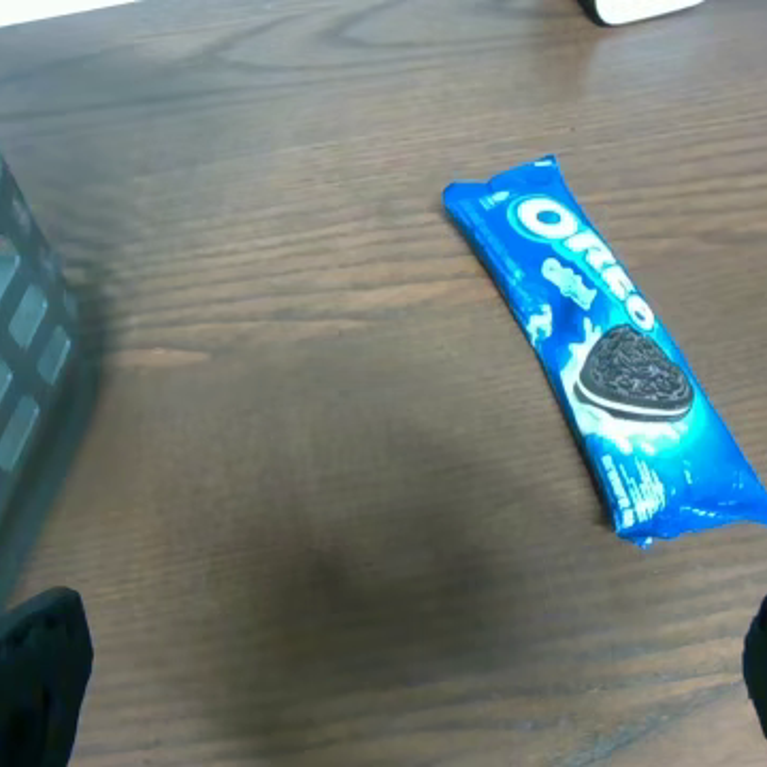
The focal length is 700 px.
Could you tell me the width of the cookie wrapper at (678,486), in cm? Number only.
4.8
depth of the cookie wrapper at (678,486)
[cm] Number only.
24.1
